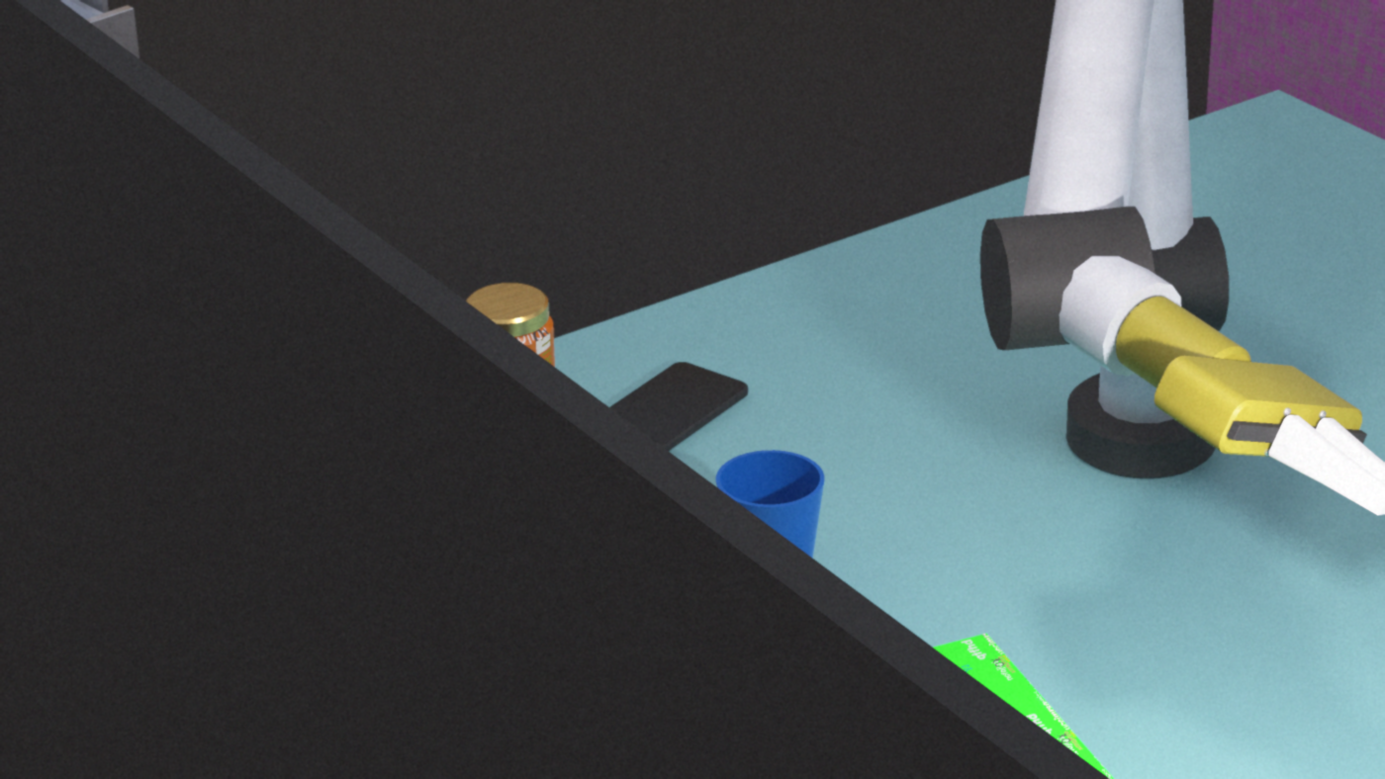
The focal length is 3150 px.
point (634, 148) range from camera	4.57 m
shallower of the phone at pixel (680, 402) and point (1255, 413)	Point (1255, 413)
point (499, 323) vs point (1061, 308) farther	Point (499, 323)
range to point (884, 590)	2.14 m
